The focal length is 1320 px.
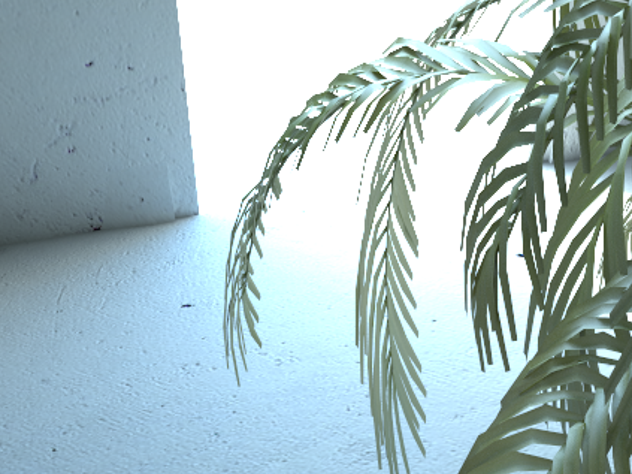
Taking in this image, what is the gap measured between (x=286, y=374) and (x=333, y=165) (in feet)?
2.94

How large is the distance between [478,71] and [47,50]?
1.16 meters

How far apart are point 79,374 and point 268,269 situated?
0.43m

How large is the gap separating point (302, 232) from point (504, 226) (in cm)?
155

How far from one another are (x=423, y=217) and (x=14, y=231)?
77 centimetres

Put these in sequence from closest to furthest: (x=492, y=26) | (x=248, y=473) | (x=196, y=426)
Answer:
(x=248, y=473)
(x=196, y=426)
(x=492, y=26)

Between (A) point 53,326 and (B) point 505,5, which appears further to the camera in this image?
(B) point 505,5

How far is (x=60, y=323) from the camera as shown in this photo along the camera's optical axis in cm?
216

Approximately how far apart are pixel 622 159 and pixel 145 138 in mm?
1480

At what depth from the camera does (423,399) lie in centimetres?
179

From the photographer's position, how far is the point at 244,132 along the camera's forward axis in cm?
289

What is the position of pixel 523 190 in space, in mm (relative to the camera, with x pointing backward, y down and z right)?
(-921, -32, 145)

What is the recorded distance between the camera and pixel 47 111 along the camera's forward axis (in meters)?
2.25

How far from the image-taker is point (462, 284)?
213cm

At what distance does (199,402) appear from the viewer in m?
1.85

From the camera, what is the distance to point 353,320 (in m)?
2.05

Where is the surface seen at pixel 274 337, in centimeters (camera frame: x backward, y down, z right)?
(-203, 15, -6)

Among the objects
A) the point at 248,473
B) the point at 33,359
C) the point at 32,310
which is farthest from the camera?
the point at 32,310

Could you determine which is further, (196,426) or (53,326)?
(53,326)

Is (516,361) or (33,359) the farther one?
(33,359)

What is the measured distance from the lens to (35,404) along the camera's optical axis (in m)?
1.90

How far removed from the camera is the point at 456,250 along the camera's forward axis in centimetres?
227

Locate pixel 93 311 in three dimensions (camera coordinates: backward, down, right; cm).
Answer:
(-220, 12, -36)
